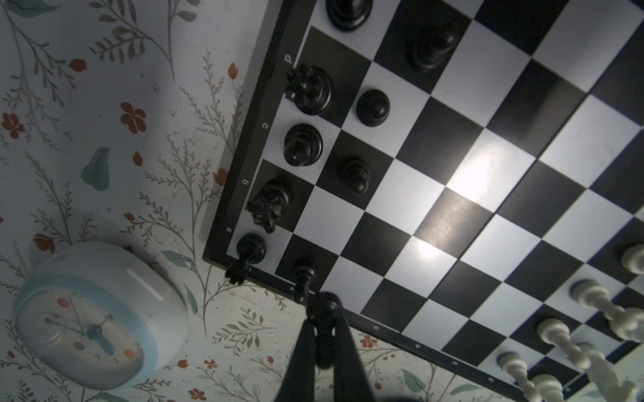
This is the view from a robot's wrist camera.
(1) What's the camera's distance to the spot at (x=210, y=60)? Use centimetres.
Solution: 12.7
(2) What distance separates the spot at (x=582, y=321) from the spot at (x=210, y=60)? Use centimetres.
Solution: 27.2
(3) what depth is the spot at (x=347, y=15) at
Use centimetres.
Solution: 9.4
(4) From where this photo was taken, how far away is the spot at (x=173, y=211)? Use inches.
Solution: 6.2
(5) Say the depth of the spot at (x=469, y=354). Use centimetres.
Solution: 16.2
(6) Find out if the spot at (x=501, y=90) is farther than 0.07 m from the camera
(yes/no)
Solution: yes
